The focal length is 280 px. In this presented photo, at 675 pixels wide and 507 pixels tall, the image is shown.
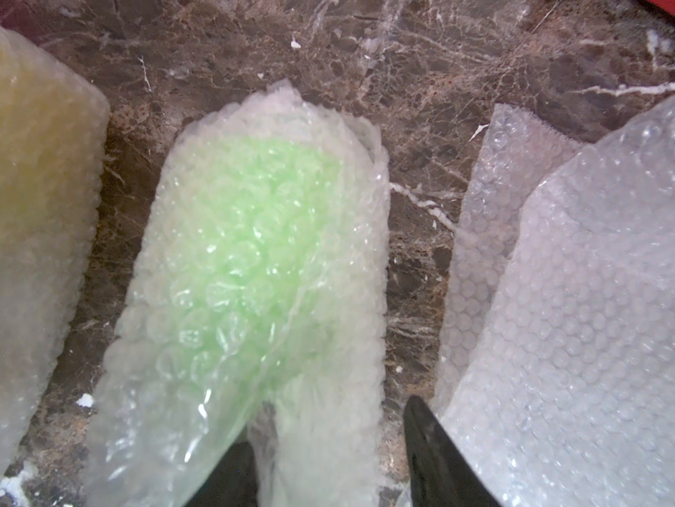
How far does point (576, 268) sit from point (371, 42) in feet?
0.623

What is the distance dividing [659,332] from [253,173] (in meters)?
0.240

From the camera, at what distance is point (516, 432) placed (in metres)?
0.159

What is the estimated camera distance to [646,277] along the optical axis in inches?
6.63

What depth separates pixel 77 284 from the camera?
0.169 meters

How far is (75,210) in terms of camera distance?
15.7cm

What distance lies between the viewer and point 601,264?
168mm

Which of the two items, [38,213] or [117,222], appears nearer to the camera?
[38,213]

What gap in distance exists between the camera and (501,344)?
16.8cm

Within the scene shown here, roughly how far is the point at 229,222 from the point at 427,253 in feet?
0.423

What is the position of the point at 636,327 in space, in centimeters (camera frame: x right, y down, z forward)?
(17.9, 4.1, 16.7)

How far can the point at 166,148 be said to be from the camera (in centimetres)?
19.0

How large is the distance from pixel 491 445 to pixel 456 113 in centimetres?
19.2

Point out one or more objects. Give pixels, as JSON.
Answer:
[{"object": "green-tinted bubble wrap roll", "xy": [244, 245]}]

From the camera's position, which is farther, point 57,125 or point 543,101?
point 543,101

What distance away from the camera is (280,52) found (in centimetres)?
19.5

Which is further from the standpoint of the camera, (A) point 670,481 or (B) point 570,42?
(B) point 570,42

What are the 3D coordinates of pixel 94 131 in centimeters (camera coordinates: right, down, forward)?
(-13.9, -6.5, 16.3)
